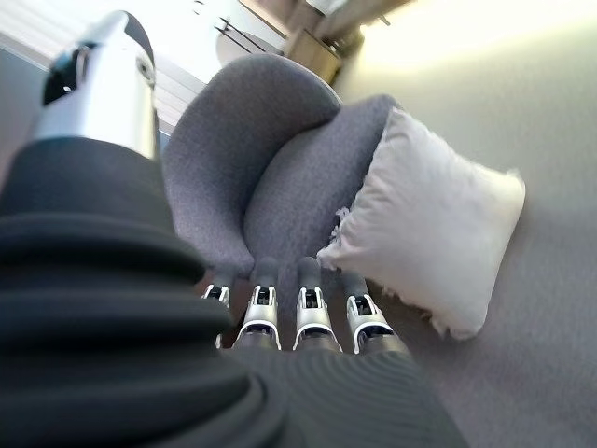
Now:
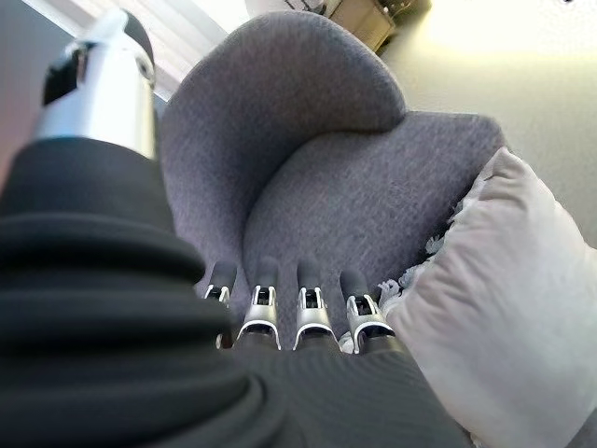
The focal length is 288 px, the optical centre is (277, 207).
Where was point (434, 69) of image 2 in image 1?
[373, 83]
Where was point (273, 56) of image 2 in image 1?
[244, 86]
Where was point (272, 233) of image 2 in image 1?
[264, 211]
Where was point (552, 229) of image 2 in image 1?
[425, 145]
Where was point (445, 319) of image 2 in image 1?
[373, 213]
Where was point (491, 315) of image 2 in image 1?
[398, 202]
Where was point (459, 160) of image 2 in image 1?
[370, 122]
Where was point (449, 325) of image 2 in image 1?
[376, 216]
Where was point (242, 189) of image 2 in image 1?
[236, 191]
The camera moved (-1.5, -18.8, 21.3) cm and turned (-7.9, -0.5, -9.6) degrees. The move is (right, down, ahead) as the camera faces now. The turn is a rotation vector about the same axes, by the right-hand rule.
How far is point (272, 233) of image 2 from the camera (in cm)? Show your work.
Match in image 1: (264, 211)
Lens distortion: small
Without the rotation = (264, 211) rotated by (7.9, 0.5, 9.6) degrees = (269, 169)
Disparity in y = 169 - 233 = -64 px
Pixels from centre = 169 - 207 = -38 px
Depth = (focal length * move down - pixels from centre * move ahead) / disparity = (288 * (-18.8) - (-38) * 21.3) / (-64) = (-5414.4 - (-809.4)) / (-64) = -4605 / (-64) = 72.0 cm
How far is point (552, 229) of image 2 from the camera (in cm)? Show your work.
Match in image 1: (425, 145)
Lens distortion: too large to triangulate
Depth by eye ≈ 38.5 cm
